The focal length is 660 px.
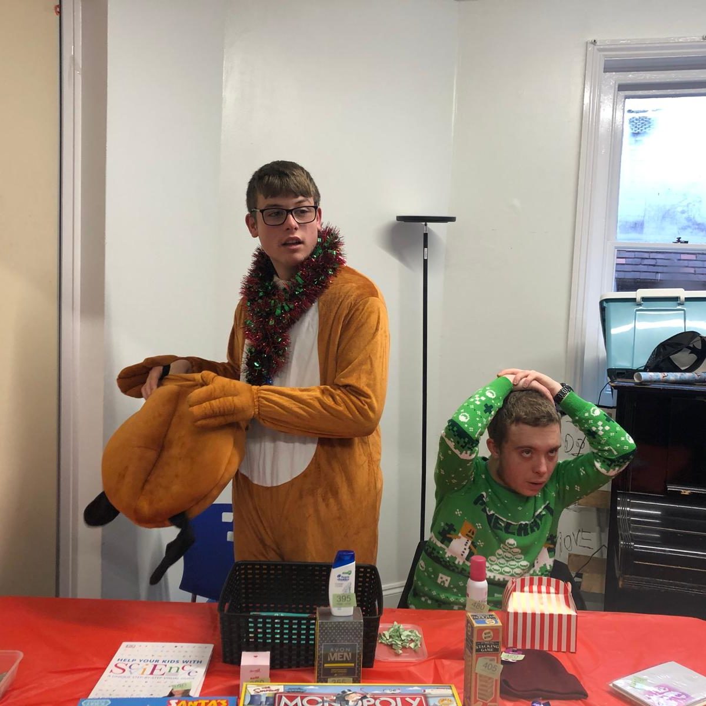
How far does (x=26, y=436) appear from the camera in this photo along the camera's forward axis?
1978mm

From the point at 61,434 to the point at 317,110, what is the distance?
1596 millimetres

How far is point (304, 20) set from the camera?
265 cm

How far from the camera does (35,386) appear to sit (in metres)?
2.02

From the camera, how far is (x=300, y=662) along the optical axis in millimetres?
1203

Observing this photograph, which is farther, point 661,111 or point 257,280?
point 661,111

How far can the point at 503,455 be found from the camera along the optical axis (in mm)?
1688

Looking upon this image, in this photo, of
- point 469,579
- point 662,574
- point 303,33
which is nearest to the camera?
point 469,579

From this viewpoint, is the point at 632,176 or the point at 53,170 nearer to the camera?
the point at 53,170

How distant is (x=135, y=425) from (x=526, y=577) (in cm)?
89

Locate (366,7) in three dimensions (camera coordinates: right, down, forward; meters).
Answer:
(0.06, -1.42, 2.70)

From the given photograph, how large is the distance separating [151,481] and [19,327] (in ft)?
2.67

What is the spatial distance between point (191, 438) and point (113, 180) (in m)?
1.09

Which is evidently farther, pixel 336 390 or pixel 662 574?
pixel 662 574

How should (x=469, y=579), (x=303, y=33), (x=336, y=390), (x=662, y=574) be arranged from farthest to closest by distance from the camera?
(x=303, y=33), (x=662, y=574), (x=336, y=390), (x=469, y=579)

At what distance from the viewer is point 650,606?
6.73 ft

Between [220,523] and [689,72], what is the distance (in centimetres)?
259

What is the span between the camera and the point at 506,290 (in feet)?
9.27

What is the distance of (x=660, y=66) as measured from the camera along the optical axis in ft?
9.04

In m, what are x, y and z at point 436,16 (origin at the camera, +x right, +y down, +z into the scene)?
(0.35, -1.42, 2.78)

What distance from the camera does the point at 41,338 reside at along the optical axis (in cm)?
204

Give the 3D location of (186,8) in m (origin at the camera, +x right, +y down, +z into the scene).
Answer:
(-0.60, -1.24, 2.37)

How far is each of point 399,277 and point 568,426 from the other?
941 mm
